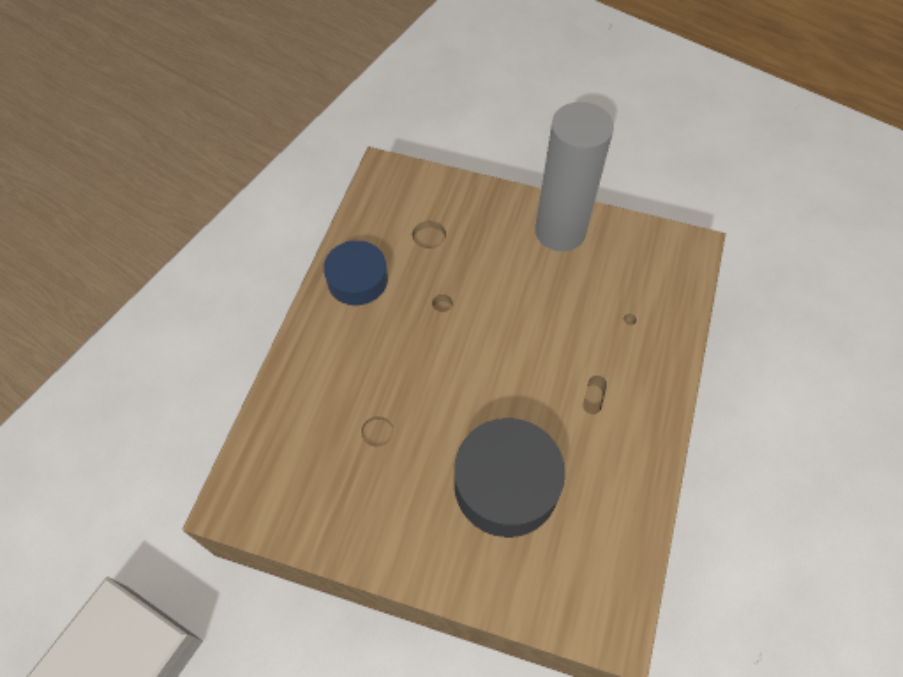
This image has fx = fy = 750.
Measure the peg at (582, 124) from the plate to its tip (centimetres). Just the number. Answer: 7
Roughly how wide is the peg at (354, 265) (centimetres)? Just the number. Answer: 3
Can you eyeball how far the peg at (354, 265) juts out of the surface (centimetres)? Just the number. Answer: 1
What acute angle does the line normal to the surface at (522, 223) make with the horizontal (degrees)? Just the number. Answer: 90
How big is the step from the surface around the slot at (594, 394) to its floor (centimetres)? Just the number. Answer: 1
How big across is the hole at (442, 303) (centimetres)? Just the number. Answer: 1
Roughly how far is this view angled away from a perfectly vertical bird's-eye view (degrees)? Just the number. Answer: 28
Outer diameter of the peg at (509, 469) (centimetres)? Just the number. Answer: 4
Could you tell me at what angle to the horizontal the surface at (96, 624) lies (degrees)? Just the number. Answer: 0
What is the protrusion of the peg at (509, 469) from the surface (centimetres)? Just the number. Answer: 2
